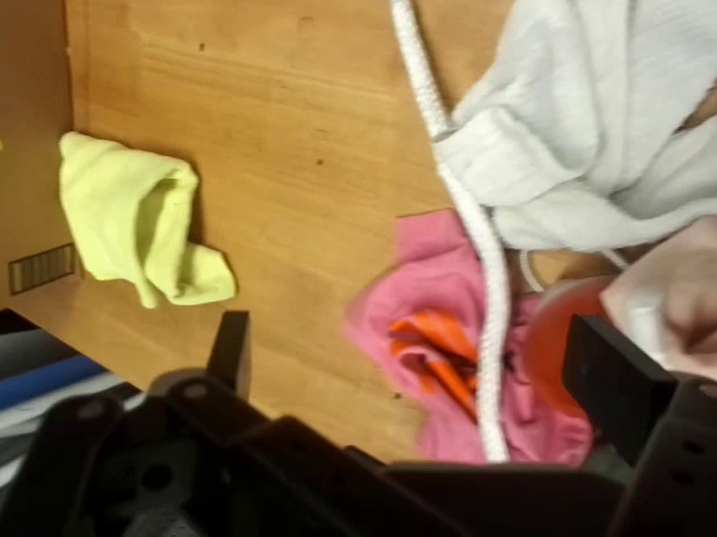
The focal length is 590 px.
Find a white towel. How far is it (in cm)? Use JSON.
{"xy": [569, 153], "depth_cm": 31.6}
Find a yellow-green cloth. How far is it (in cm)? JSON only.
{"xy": [126, 187], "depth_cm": 52.7}
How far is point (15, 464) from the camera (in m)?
1.110
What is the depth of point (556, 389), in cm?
33.0
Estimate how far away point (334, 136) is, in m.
0.452
